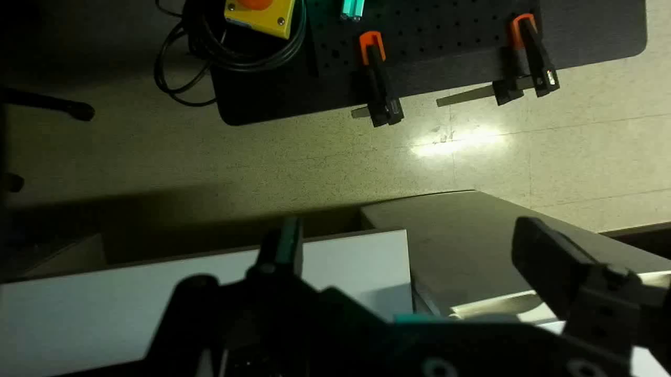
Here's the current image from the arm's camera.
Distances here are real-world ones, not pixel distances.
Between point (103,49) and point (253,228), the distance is 34.6 in.
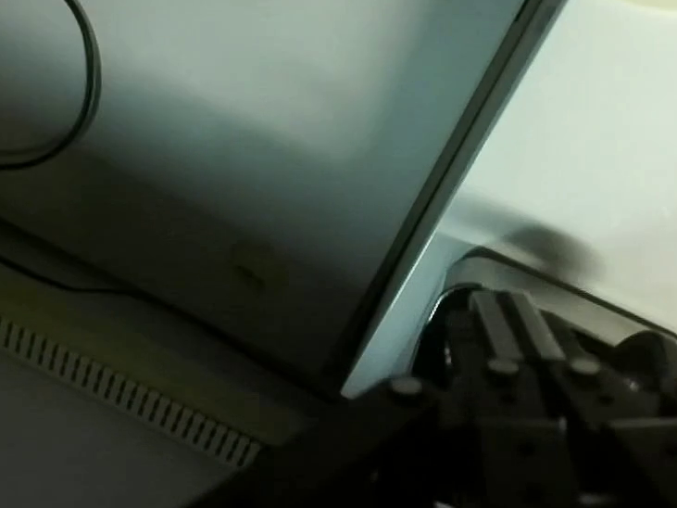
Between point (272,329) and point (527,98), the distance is 17.8 in.
